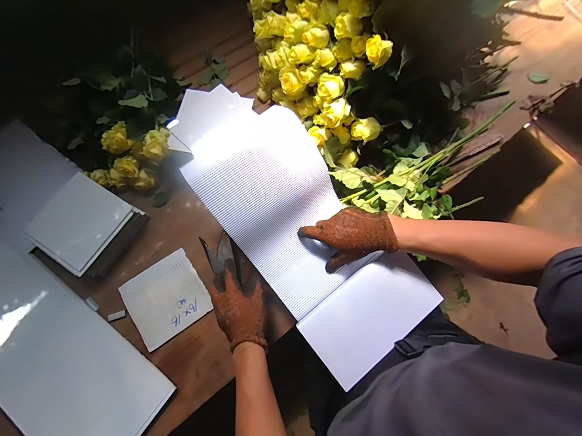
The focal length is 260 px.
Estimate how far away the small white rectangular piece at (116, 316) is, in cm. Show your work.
Edge pixels: (107, 319), (126, 312)
Physical span: about 4.3 cm
Apparent span = sqrt((126 - 107)^2 + (319 - 312)^2) = 20 px
Depth = focal length * physical span / apparent span = 260 * 4.3 / 20 = 55.9 cm
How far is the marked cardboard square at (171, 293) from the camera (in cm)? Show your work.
Edge pixels: (133, 322), (201, 280)
Physical span: about 17.2 cm
Apparent span = sqrt((201 - 133)^2 + (322 - 280)^2) = 80 px
Depth = focal length * physical span / apparent span = 260 * 17.2 / 80 = 55.9 cm
